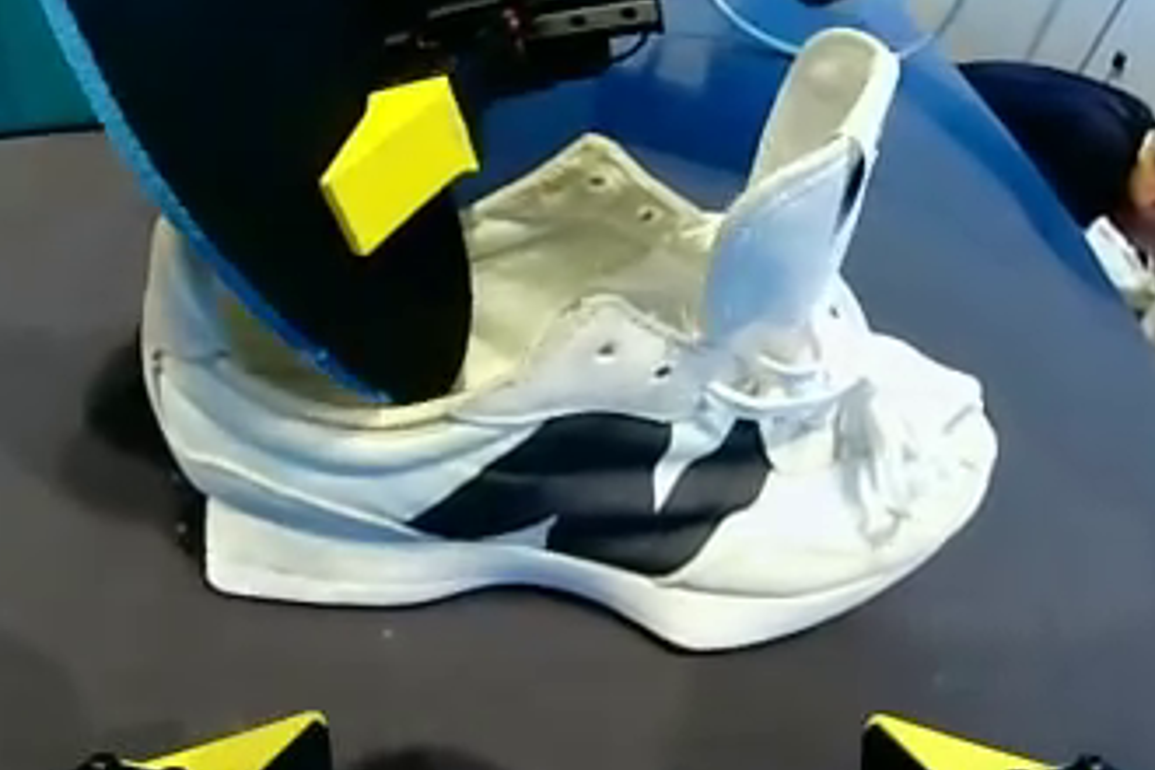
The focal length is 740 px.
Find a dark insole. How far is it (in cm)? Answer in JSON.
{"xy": [215, 43], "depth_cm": 10.4}
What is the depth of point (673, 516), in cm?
20.2
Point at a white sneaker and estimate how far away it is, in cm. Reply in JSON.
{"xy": [684, 439], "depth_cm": 19.0}
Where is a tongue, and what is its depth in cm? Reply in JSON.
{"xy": [785, 236], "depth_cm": 13.8}
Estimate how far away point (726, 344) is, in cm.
16.9
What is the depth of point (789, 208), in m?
0.129
